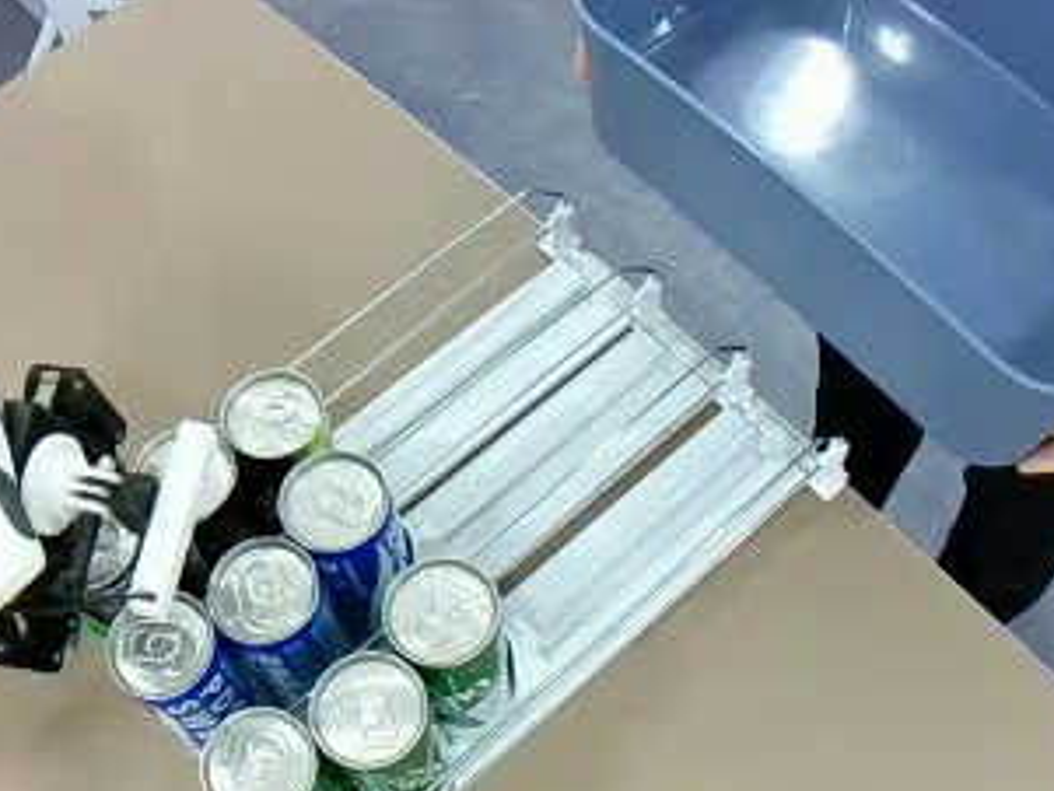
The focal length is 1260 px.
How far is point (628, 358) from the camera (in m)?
0.747
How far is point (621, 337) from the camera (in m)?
0.752
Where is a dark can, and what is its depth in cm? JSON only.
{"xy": [337, 512], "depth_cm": 56.9}
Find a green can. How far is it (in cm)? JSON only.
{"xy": [446, 607], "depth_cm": 54.9}
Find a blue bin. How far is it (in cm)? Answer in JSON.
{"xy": [880, 92], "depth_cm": 58.1}
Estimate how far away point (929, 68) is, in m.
0.581
